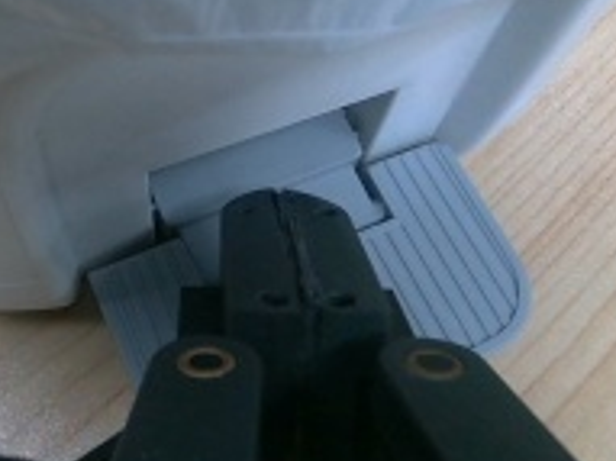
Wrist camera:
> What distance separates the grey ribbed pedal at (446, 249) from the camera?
The depth is 4.1 inches.
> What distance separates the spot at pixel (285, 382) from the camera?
The depth is 3.0 inches.
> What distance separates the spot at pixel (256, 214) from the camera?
The depth is 3.8 inches.
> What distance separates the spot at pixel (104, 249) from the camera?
The depth is 3.6 inches.
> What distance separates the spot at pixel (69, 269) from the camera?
The depth is 3.6 inches.
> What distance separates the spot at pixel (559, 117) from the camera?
The depth is 5.9 inches.
